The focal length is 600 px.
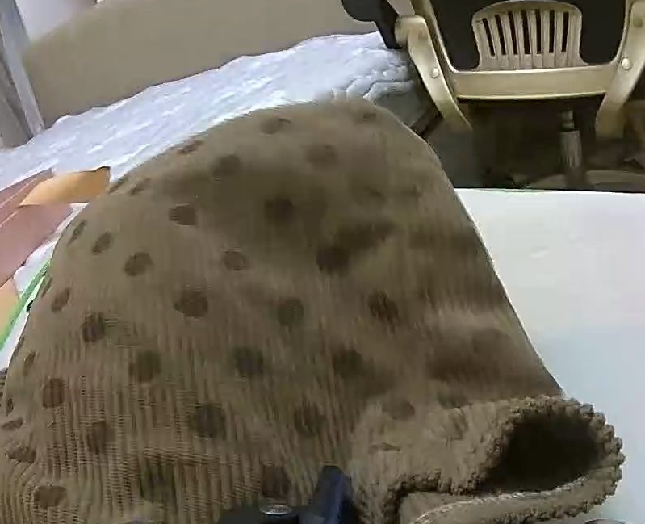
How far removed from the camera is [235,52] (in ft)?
5.12

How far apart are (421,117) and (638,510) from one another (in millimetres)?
988

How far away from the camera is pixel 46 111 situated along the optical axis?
2.00 m

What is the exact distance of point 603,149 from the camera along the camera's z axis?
49.06 inches

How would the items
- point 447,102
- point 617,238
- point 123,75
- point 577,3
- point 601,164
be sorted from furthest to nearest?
point 123,75, point 601,164, point 447,102, point 577,3, point 617,238

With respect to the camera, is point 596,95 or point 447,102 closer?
point 596,95

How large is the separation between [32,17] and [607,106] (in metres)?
1.99

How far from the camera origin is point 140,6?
162.6cm

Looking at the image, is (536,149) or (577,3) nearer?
(577,3)

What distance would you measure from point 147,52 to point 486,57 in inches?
42.95

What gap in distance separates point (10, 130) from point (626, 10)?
2.62 m

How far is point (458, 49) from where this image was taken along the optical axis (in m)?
1.04

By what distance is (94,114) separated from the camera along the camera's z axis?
1656 millimetres

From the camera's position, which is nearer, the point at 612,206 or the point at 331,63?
the point at 612,206

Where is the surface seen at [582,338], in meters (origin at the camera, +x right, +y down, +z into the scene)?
(0.104, 0.029, 0.224)

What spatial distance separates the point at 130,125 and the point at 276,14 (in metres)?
0.52

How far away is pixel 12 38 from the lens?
7.568 feet

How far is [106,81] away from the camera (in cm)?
180.9

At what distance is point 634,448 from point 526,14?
0.94m

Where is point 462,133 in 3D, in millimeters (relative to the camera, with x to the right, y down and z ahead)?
(244, -231, 1032)

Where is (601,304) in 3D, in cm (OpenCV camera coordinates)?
(11.8, 1.6, 23.7)

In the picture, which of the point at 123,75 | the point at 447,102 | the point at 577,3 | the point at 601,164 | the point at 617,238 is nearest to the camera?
the point at 617,238

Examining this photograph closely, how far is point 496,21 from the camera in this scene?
3.178 feet
